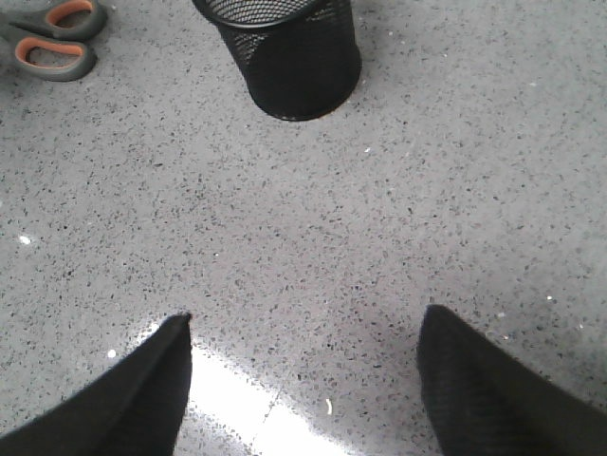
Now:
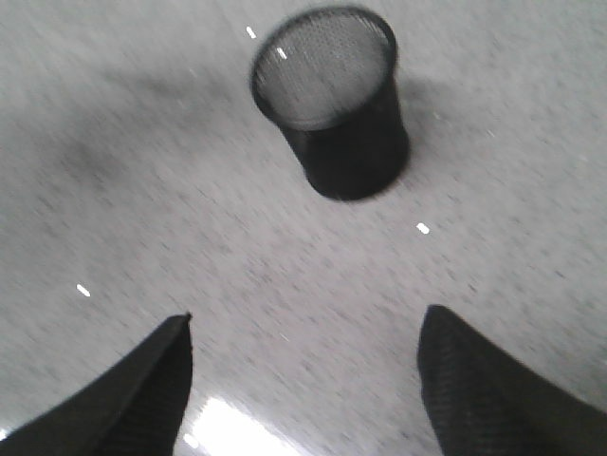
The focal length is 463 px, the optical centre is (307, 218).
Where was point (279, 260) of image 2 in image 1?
[216, 179]
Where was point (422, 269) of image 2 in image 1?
[363, 191]
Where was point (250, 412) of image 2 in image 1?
hidden
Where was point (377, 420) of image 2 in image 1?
[307, 337]
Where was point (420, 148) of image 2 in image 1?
[371, 66]
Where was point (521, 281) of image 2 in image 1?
[459, 205]
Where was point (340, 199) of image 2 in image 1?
[283, 117]
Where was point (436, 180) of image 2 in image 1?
[385, 100]
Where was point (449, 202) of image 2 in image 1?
[395, 124]
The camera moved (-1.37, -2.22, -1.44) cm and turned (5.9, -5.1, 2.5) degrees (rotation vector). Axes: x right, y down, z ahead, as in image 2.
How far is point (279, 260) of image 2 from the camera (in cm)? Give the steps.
In image 1: (216, 179)
Lens distortion: small
With the camera's turn undone = (216, 179) rotated by (-5.9, 5.1, -2.5) degrees = (258, 230)
Disparity in y = 230 - 260 = -30 px
Pixels from centre = 230 - 218 = 12 px
Depth = (focal length · move down - pixels from centre · move ahead) / disparity = (463 · (-2.22) - 12 · (-1.44)) / (-30) = (-1027.86 - (-17.28)) / (-30) = -1010.58 / (-30) = 33.7 cm
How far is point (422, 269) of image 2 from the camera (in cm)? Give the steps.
In image 1: (363, 191)
Lens distortion: small
With the camera's turn undone = (363, 191) rotated by (-5.9, 5.1, -2.5) degrees = (405, 235)
Disparity in y = 235 - 269 = -34 px
Pixels from centre = 235 - 218 = 17 px
Depth = (focal length · move down - pixels from centre · move ahead) / disparity = (463 · (-2.22) - 17 · (-1.44)) / (-34) = (-1027.86 - (-24.48)) / (-34) = -1003.38 / (-34) = 29.5 cm
